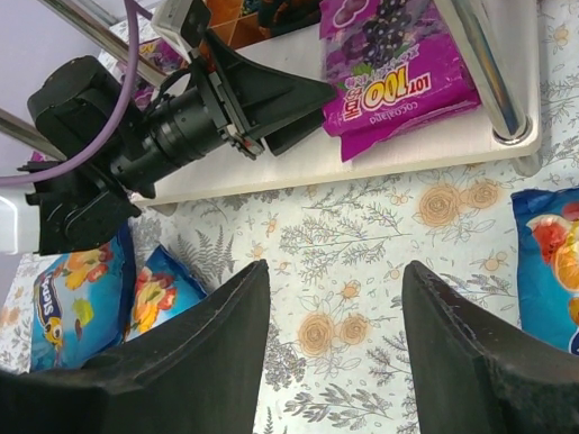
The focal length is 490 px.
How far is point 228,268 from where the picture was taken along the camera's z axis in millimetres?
575

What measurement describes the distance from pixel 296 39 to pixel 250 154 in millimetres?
192

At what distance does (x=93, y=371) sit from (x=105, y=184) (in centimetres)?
37.7

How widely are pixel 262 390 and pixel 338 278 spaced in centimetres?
13.4

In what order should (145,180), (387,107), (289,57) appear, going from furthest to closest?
(289,57)
(145,180)
(387,107)

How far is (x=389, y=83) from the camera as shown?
0.381 metres

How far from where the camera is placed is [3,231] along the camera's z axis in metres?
0.400

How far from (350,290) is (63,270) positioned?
422mm

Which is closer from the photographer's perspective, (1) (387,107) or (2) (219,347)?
(2) (219,347)

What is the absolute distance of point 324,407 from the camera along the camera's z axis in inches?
17.35

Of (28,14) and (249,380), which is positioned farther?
(28,14)

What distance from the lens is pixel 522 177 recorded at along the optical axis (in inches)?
16.17

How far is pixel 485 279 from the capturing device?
397mm

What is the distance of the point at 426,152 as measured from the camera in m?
0.401

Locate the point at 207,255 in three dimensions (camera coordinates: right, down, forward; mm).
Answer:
(-98, 47, 603)

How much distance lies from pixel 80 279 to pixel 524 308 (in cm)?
54.1

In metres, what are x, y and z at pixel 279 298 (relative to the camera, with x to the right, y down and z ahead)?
(-0.009, 0.086, 0.516)

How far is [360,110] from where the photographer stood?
1.296ft

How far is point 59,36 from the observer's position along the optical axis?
0.987 m

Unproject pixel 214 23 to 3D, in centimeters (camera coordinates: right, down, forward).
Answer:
(-11.3, -29.6, 75.0)

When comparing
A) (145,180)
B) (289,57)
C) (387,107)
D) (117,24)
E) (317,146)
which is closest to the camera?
(387,107)

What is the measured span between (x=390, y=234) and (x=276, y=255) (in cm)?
13.7
